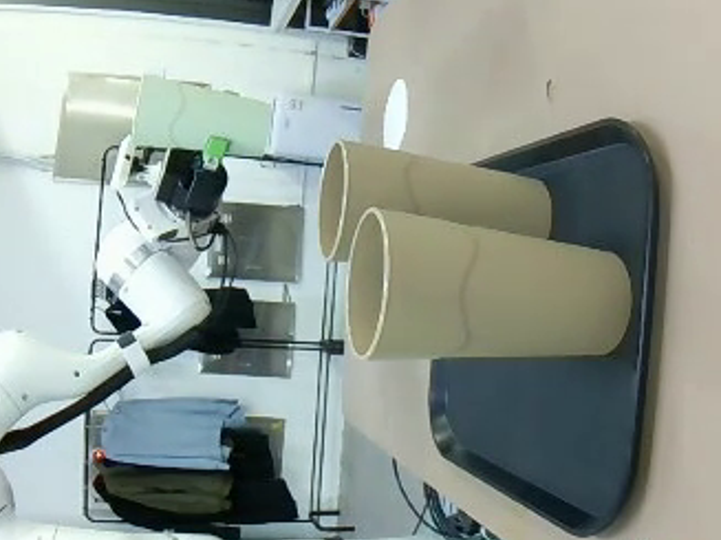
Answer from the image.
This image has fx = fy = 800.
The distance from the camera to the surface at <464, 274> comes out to 42.7 centimeters.
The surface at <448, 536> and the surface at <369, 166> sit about 61.0 centimeters from each other.
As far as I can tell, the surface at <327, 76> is 436.4 centimeters from the camera.
